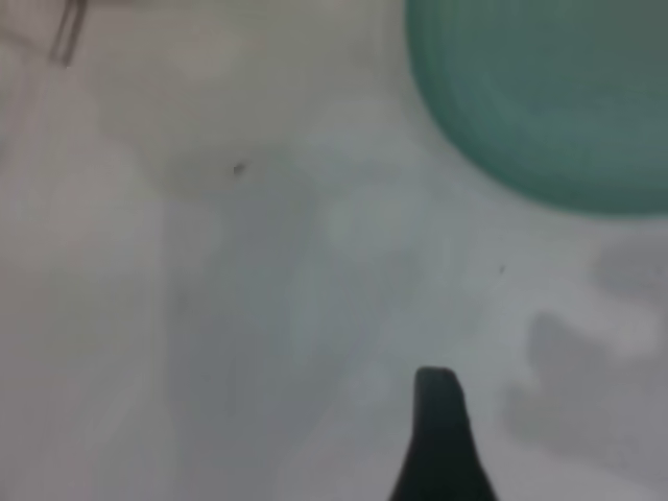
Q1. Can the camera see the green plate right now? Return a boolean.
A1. true

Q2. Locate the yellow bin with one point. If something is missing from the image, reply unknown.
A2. unknown

